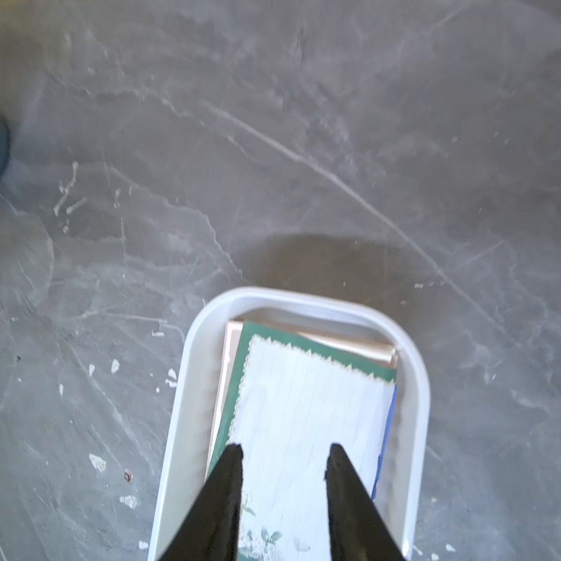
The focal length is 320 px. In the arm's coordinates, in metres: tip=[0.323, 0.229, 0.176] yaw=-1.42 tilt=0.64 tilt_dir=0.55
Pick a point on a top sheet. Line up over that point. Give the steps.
Top sheet: pixel (309, 413)
Where the gripper would land: (327, 386)
Gap right in the picture ≈ -0.013 m
Gap up in the picture ≈ -0.016 m
Picture right, in the arm's axes = (cos(yaw), sin(yaw)) = (cos(-1.42), sin(-1.42)) = (0.150, -0.989)
Picture up, in the arm's axes = (-sin(yaw), cos(yaw)) = (0.989, 0.150)
Move = gap right × picture right + gap up × picture up = -0.013 × (0.150, -0.989) + (-0.016) × (0.989, 0.150) = (-0.018, 0.010) m
Goal = tip + move = (0.323, 0.229) + (-0.018, 0.010) = (0.305, 0.239) m
Length of the move = √((-0.018)² + 0.010²) = 0.021 m
Lined up to begin with (within 0.02 m)? 0.021 ≥ 0.02, so no
